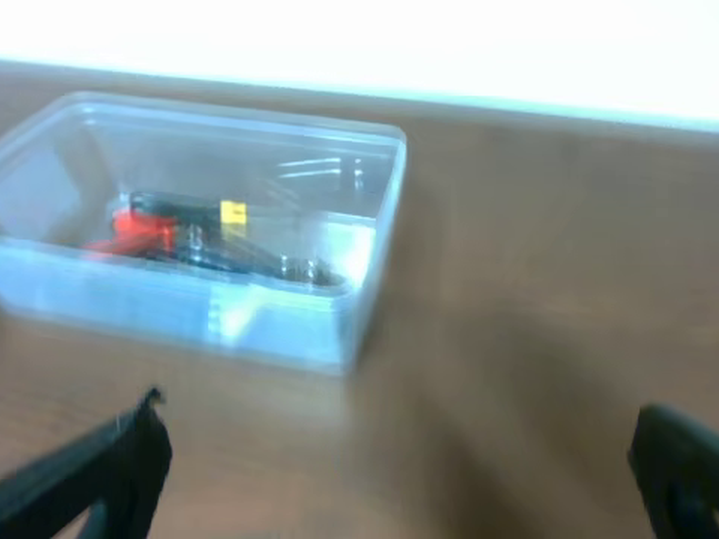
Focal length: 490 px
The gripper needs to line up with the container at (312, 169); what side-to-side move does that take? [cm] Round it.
8 to the left
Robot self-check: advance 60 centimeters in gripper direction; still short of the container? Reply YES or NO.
NO
